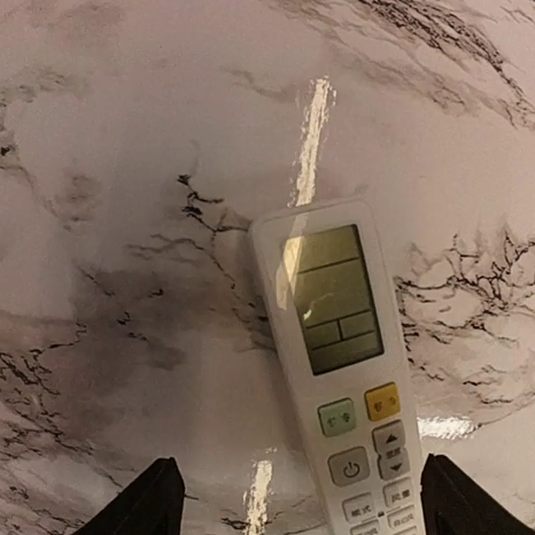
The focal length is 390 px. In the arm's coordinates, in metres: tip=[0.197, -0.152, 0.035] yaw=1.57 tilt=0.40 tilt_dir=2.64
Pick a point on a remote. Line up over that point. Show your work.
Remote: at (348, 387)
Where the gripper would land: (283, 431)
Gap right in the picture ≈ 0.020 m
Gap up in the picture ≈ 0.017 m
Picture right, in the arm's axes = (cos(yaw), sin(yaw)) = (cos(1.57), sin(1.57)) = (0.001, 1.000)
Picture up, in the arm's axes = (-sin(yaw), cos(yaw)) = (-1.000, 0.001)
Move = gap right × picture right + gap up × picture up = 0.020 × (0.001, 1.000) + 0.017 × (-1.000, 0.001) = (-0.017, 0.020) m
New position = tip + move = (0.197, -0.152) + (-0.017, 0.020) = (0.180, -0.132) m
Length of the move = √((-0.017)² + 0.020²) = 0.026 m
Lined up before the move (within 0.02 m)? 0.026 ≥ 0.02, so no
